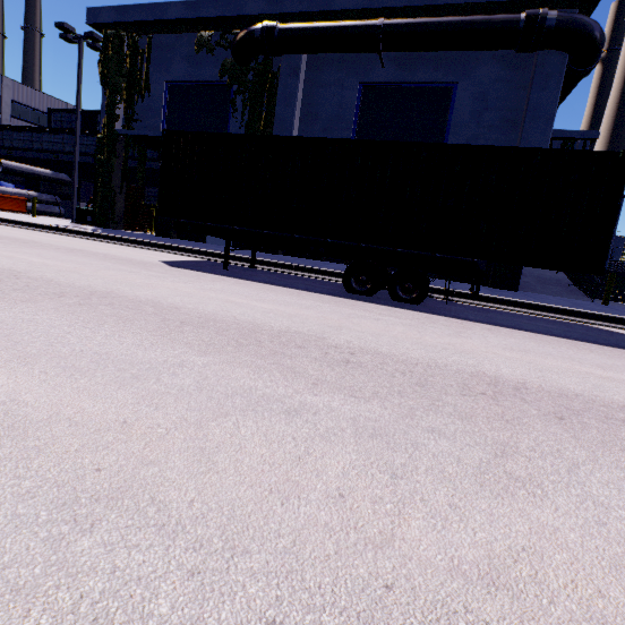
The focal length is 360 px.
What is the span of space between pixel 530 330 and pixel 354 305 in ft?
11.2

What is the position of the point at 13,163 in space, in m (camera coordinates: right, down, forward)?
(-23.30, -11.63, 27.80)

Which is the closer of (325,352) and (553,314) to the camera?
(325,352)

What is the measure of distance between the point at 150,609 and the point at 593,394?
412cm

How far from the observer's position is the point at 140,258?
32.6ft

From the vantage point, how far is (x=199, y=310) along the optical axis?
4.85 m

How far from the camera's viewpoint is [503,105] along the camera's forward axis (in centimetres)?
1333

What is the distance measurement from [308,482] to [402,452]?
648 millimetres

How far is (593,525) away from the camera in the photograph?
172 centimetres

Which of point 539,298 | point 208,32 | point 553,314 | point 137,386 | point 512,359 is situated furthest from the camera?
point 208,32

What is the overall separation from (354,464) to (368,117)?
16.1 m

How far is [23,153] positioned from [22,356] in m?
42.3

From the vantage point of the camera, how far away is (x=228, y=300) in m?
5.80

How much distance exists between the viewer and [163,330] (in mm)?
3792

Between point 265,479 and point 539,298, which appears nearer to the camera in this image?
point 265,479

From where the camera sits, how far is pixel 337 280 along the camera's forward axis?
1098 centimetres

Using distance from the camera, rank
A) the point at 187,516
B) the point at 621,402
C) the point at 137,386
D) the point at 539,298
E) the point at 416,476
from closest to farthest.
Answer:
the point at 187,516 < the point at 416,476 < the point at 137,386 < the point at 621,402 < the point at 539,298

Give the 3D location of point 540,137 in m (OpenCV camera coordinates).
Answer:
(8.27, -6.35, 12.70)

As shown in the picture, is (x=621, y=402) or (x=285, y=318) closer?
(x=621, y=402)

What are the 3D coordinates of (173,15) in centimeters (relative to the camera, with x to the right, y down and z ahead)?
(-630, -1352, 1577)

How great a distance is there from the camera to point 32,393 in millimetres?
2204

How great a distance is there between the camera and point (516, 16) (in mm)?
11405

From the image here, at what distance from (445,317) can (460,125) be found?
1065cm
